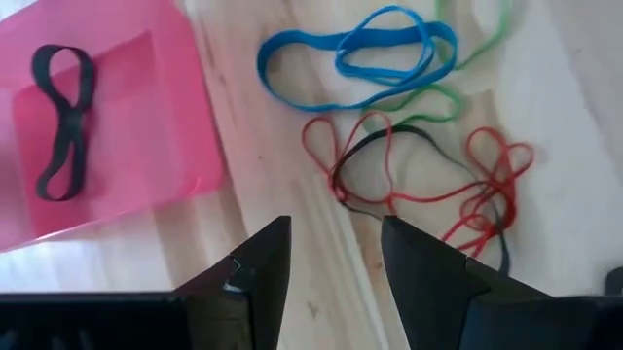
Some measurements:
How far does the pink bin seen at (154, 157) sit from the gripper fingertips?
A: 25 cm
B: 101 cm
C: 50 cm
A: 25 cm
If I wanted my jaws lined up with the black strap seen at (70, 136), how far would I slide sideways?
A: left: 25 cm
B: right: 25 cm
A: left: 25 cm
What's the depth of the black strap seen at (70, 136) in this frame?
A: 16 cm
B: 31 cm
B: 31 cm
